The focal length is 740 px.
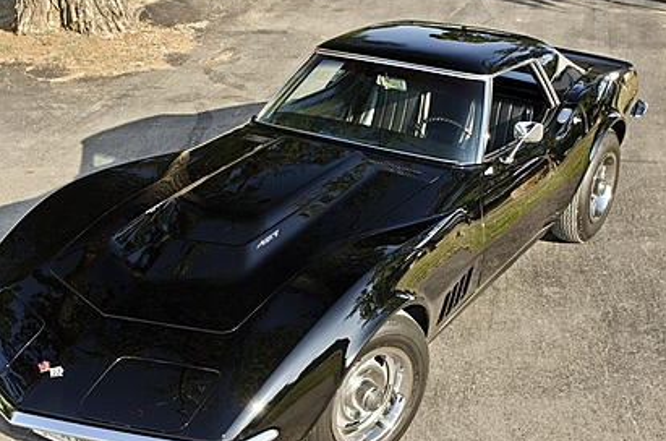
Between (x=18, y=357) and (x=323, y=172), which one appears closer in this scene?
(x=18, y=357)

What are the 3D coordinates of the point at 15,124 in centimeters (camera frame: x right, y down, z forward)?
(-320, -97, 753)

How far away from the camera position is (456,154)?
13.4 feet

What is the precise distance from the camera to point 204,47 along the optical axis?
33.7 feet

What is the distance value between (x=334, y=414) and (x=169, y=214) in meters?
1.35

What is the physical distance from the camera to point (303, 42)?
1055 centimetres

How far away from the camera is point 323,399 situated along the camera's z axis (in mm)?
2865

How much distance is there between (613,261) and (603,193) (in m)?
0.63

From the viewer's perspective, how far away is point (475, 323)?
14.5 feet

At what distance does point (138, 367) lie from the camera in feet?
9.45

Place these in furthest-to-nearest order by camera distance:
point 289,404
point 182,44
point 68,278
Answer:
1. point 182,44
2. point 68,278
3. point 289,404

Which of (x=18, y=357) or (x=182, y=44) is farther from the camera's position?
(x=182, y=44)

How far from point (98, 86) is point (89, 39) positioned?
171 cm

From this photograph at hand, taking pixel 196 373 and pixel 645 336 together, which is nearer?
pixel 196 373

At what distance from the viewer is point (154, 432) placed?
267 centimetres

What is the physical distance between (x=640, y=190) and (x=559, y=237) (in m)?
1.39

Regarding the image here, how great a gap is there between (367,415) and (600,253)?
8.63 feet

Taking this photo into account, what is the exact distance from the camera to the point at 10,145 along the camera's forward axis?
276 inches

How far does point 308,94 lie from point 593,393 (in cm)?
239

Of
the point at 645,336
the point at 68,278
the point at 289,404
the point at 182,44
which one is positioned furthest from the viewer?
the point at 182,44

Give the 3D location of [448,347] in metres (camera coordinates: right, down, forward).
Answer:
(0.66, 0.73, 4.21)

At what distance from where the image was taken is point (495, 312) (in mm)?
4533

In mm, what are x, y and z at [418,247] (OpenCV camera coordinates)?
(400, 126, 3452)
